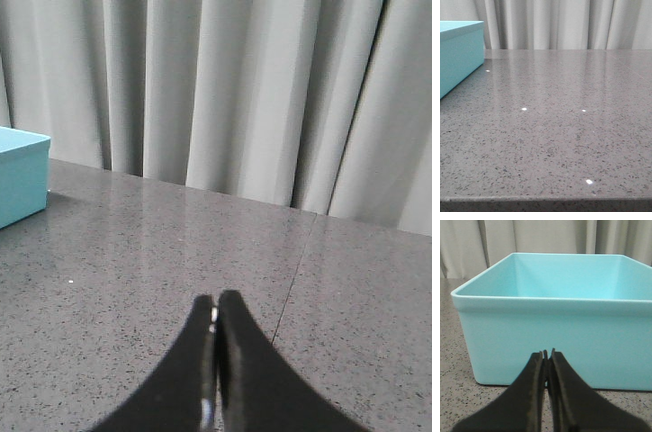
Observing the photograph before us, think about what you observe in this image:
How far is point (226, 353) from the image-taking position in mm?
88

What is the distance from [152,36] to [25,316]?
46.4 centimetres

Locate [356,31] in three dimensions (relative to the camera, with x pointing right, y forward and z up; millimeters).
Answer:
(189, 595, 248)

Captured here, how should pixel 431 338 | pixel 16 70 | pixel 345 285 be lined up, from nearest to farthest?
pixel 431 338 → pixel 345 285 → pixel 16 70

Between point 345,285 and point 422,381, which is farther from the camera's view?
point 345,285

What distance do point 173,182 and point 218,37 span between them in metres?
0.26

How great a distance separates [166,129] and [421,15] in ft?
1.35

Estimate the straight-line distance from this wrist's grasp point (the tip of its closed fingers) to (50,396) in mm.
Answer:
261

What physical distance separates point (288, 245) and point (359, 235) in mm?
124

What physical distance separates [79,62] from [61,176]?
0.632 feet

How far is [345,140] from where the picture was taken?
0.66m

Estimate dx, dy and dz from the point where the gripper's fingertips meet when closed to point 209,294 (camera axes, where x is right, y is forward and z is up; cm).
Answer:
(-0.9, 34.7, -5.2)

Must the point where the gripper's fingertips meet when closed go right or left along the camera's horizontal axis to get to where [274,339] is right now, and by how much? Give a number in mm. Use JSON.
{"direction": "right", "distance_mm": 51}

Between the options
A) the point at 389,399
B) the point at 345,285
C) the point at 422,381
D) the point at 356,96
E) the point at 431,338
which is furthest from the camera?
the point at 356,96

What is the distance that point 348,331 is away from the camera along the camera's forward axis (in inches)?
16.89

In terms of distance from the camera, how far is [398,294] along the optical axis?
0.50 m

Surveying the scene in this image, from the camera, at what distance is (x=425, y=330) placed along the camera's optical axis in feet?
1.46

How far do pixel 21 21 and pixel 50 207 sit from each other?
367mm

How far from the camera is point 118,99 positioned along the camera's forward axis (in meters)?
0.75

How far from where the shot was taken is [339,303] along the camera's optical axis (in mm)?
470

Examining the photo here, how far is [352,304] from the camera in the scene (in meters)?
0.47

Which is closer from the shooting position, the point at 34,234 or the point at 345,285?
the point at 345,285

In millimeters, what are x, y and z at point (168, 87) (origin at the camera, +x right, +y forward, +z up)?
(-78, 726, 211)

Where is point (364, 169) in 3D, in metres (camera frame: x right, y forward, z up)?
(0.222, 0.662, 0.069)

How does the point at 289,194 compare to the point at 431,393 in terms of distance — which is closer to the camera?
the point at 431,393

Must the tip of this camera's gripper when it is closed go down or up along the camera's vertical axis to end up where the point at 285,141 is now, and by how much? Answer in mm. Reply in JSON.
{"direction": "up", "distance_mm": 143}

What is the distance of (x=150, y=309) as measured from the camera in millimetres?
430
